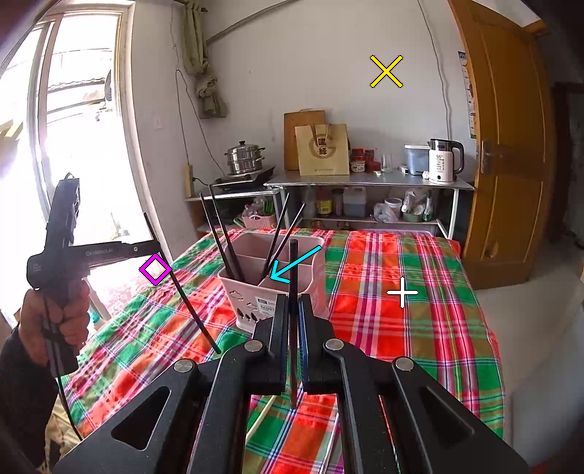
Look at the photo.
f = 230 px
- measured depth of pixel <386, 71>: 1.1 m
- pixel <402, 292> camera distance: 0.4 m
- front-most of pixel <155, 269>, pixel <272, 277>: pixel <272, 277>
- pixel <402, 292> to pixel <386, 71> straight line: 1.5 m
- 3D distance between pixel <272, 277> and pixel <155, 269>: 2.0 m
